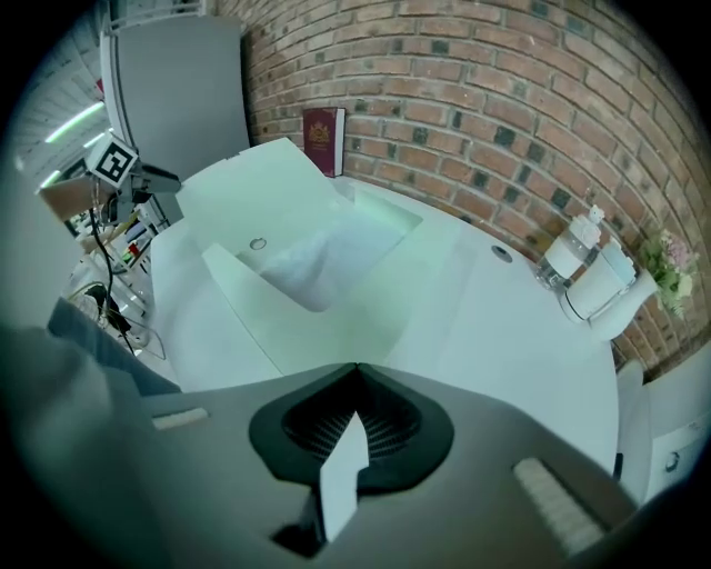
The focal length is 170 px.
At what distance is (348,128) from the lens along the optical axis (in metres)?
0.404

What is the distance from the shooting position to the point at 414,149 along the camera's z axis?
354 millimetres

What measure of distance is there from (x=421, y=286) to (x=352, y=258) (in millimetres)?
129

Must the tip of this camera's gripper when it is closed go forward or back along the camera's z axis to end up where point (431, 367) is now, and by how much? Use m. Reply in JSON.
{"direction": "forward", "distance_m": 0.056}

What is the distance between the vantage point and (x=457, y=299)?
22.3 centimetres

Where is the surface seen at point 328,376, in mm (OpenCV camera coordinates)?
(-17, 55, 88)

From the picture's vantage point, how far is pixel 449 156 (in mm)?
318

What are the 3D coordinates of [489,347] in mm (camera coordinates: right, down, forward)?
(170, 86, 177)

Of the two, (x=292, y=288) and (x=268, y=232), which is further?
(x=268, y=232)

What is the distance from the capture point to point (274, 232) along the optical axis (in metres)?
0.287

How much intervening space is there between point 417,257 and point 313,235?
18.9 centimetres

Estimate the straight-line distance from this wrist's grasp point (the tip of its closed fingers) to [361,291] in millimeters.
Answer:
59

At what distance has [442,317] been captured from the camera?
0.667ft

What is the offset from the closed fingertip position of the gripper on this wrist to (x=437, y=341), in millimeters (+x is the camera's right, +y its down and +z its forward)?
(100, 19, 75)

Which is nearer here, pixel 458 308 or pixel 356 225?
pixel 458 308

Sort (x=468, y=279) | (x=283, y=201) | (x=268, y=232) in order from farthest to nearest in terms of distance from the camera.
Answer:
(x=283, y=201) > (x=268, y=232) > (x=468, y=279)

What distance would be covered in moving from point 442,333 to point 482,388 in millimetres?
81

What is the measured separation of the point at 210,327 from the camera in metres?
0.166

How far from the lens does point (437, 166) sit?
351 millimetres

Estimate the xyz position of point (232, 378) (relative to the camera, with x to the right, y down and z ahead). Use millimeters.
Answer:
(-130, 101, 135)

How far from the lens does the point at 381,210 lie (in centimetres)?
32.0

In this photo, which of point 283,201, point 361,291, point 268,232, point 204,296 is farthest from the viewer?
point 283,201

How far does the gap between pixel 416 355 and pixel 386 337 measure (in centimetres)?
7.7

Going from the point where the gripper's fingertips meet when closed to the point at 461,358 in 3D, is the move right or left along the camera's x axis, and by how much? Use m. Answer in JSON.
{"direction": "right", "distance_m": 0.128}

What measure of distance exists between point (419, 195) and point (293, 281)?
414 millimetres

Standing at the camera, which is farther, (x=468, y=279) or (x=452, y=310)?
(x=468, y=279)

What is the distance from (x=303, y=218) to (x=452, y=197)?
14.72 inches
